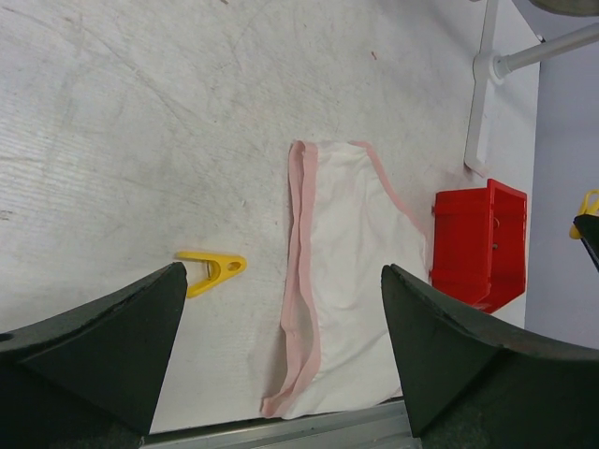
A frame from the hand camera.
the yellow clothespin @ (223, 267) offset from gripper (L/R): left: 5 cm
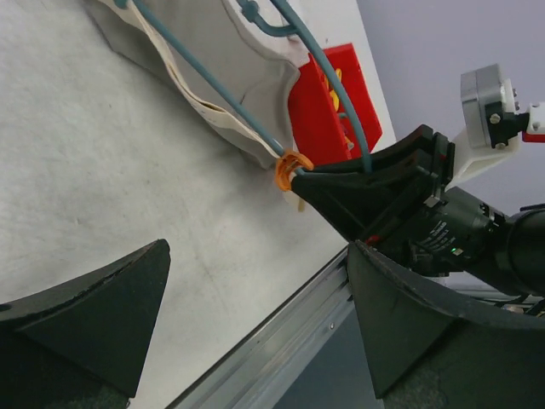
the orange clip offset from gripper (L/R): right: 2 cm
